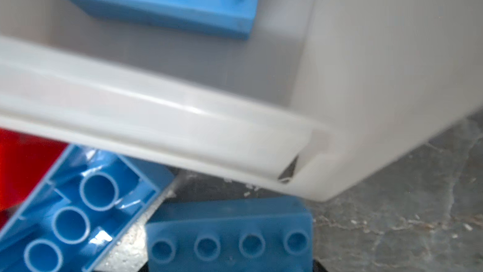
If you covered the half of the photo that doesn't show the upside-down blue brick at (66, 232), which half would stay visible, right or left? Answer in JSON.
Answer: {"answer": "left"}
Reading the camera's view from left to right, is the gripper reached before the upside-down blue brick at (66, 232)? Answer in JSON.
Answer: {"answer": "no"}
